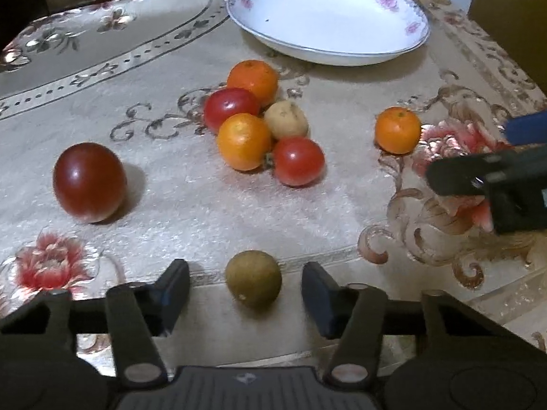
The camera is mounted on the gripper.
Prompt: Taking x as the pixel column, increasing rightward, which object would argmin over x return: the round brownish-green fruit at column 254, row 275 or the dark red fruit at column 88, row 175? Format: JSON
Response: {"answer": "the dark red fruit"}

Prompt: After a left-right flip of the picture, where would the tomato at column 298, row 158 sit relative to the dark red fruit at column 88, row 175: left or right? Format: JSON
Response: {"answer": "left"}

Prompt: If this image loads line by line from the top down, which of the round brownish-green fruit at column 254, row 275 or the dark red fruit at column 88, row 175 appears on screen first? Format: JSON
Response: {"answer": "the dark red fruit"}

